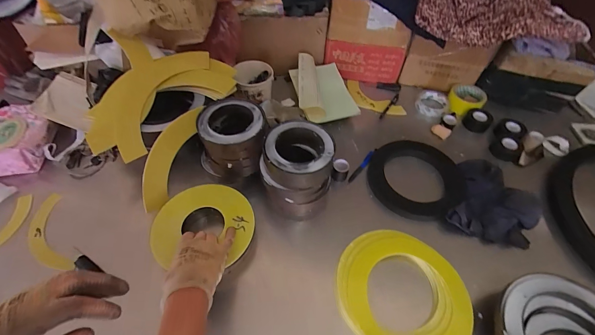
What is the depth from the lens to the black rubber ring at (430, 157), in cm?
69.4
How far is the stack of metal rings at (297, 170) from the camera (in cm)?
62.1
